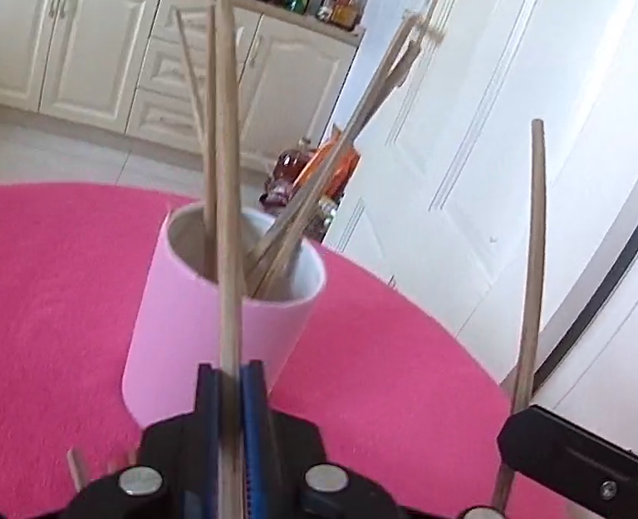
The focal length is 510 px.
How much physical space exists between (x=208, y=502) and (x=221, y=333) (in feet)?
0.195

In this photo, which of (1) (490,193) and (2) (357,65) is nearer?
(1) (490,193)

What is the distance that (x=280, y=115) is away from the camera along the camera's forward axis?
2132mm

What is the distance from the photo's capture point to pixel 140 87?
1.977 metres

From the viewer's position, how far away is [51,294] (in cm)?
30.3

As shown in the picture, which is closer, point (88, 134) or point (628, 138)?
point (628, 138)

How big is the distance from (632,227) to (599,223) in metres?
0.041

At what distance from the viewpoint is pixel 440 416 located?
1.195 ft

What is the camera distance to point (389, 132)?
114.8 cm

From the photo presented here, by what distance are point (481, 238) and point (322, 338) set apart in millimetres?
426

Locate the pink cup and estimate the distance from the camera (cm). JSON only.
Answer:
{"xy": [181, 325], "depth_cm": 22.1}

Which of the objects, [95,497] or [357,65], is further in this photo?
[357,65]

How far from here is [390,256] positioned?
3.282 feet

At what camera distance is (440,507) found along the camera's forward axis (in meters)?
0.290

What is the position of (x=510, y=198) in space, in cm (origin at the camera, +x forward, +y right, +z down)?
(67.9, 27.0, -8.3)

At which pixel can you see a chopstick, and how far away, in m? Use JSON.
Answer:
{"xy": [226, 159], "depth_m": 0.157}

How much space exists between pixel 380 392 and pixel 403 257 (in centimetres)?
60.0

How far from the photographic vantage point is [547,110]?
0.632 m

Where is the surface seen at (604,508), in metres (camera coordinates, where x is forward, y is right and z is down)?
(0.116, 0.084, 0.069)
